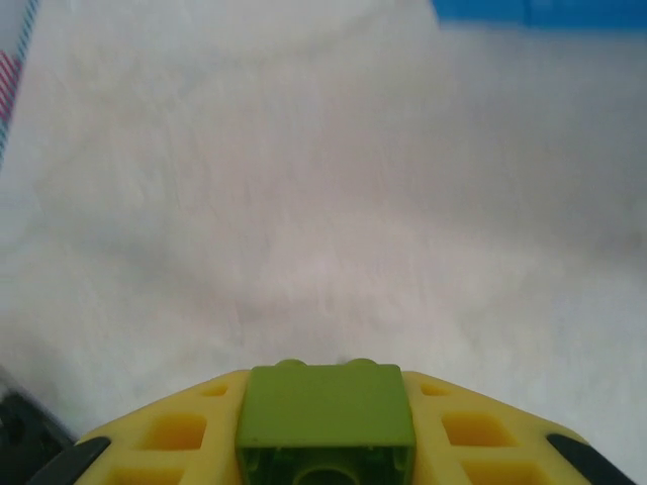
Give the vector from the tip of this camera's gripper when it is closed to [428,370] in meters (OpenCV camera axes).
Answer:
(0.059, 0.035, 0.126)

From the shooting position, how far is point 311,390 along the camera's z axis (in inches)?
2.79

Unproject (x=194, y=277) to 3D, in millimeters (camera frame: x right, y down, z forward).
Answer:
(-97, 26, 310)

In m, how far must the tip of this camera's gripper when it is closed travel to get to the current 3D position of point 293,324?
0.172

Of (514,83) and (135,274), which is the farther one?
(135,274)

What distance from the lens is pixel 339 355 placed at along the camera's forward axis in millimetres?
245

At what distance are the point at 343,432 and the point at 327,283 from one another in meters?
0.191

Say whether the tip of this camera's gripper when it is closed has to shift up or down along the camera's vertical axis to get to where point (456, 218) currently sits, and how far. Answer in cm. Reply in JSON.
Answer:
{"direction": "up", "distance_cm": 4.9}

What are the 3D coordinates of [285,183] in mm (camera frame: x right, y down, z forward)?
(-23, -42, 277)

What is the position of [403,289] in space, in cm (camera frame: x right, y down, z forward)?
(4.9, 2.6, 23.0)

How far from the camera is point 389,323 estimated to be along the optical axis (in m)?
0.232

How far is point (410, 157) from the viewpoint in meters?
0.235

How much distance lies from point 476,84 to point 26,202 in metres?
0.479

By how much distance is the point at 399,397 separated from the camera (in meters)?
0.071

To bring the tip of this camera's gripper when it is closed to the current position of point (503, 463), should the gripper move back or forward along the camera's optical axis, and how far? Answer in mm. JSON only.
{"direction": "back", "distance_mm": 38}

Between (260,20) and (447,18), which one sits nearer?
(447,18)

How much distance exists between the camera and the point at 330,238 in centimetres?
25.6

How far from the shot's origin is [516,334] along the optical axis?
200 mm

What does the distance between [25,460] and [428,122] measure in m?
0.429

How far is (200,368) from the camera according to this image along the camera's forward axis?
29.9 centimetres

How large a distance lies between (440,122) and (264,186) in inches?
4.97

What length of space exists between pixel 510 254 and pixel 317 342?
125mm

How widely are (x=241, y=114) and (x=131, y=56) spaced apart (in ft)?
0.534

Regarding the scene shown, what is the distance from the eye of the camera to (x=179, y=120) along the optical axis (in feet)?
1.100

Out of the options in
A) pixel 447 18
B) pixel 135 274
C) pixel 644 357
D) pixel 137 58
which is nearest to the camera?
pixel 644 357

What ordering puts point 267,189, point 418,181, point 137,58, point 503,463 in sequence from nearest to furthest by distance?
point 503,463, point 418,181, point 267,189, point 137,58

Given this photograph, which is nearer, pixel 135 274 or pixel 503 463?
pixel 503 463
